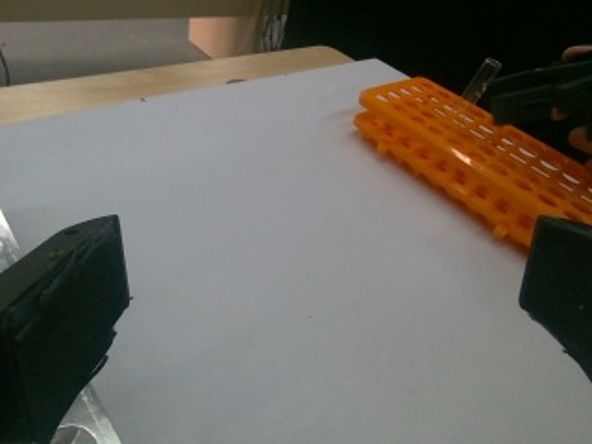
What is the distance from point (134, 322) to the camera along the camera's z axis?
0.226 metres

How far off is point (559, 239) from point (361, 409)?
0.172 metres

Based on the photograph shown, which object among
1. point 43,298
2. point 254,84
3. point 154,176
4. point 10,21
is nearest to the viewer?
point 43,298

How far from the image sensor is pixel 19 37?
6.109ft

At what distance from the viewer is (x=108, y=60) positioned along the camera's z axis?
6.156ft

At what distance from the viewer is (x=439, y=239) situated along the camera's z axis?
13.66 inches

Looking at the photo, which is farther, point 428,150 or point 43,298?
point 428,150

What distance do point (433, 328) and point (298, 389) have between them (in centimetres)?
10.9

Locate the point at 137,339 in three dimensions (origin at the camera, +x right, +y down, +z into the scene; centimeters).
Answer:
(-8.8, 6.5, 22.0)

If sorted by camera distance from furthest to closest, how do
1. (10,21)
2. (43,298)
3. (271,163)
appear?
1. (10,21)
2. (271,163)
3. (43,298)

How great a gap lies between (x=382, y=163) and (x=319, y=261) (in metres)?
0.165

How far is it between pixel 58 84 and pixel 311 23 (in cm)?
119.2

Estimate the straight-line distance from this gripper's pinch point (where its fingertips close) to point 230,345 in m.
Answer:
0.145

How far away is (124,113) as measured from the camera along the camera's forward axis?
37.8 cm

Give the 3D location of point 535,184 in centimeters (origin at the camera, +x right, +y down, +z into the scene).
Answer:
(21.0, -3.3, 35.9)

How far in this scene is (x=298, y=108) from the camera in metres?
0.462

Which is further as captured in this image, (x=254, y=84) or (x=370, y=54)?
(x=370, y=54)

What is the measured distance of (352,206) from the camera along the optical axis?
0.354 metres

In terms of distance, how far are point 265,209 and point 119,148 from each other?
138 mm

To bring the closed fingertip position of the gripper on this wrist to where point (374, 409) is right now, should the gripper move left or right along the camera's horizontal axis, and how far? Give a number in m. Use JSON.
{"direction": "right", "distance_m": 0.038}

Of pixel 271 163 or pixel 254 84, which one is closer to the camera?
pixel 271 163

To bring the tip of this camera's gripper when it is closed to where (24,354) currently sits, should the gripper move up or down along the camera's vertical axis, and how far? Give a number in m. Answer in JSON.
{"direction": "down", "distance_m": 0.017}

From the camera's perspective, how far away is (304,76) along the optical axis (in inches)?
20.93

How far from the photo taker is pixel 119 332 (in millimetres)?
220

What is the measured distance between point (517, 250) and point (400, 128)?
0.502 feet

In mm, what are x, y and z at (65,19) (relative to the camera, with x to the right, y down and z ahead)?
(-797, -701, 1347)

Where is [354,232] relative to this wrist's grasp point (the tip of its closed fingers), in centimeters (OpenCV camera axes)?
(4.1, 0.6, 21.7)
